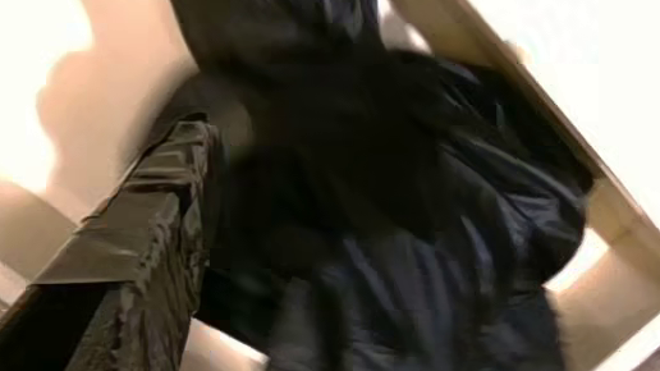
Which has the larger distance to the camera, the spot at pixel (317, 276) or the spot at pixel (62, 326)? Answer: the spot at pixel (317, 276)
Which has the larger distance to the camera, the spot at pixel (85, 312) or the spot at pixel (310, 41)? Answer: the spot at pixel (310, 41)
does the spot at pixel (321, 49) sit further than 50 centimetres away from the lens Answer: no
